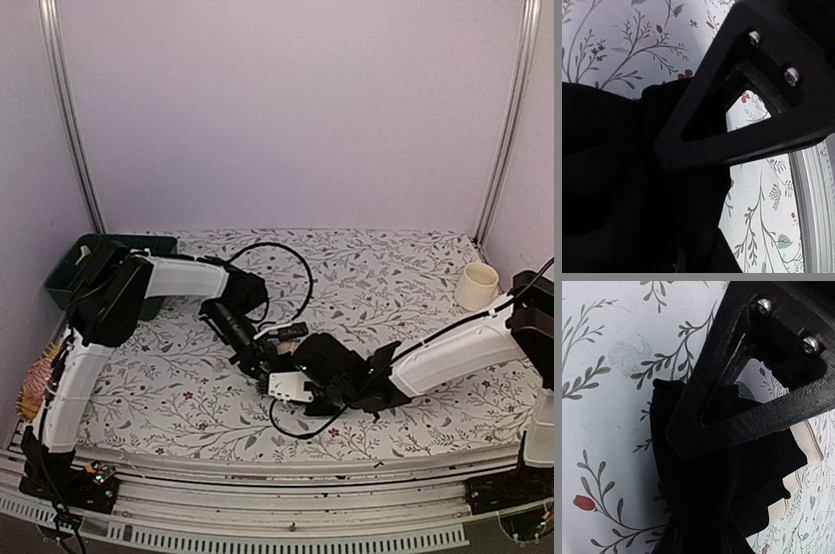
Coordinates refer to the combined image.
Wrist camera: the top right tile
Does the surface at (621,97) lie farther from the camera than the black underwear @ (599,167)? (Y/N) Y
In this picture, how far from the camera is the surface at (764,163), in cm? About 17.3 centimetres.
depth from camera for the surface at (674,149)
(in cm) Close to 8.1 centimetres.
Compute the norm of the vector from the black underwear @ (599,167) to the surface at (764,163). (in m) Looks like 0.141 metres.
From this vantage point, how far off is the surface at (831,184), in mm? The surface at (831,184) sits about 291 millimetres away.
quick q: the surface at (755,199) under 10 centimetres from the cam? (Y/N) N
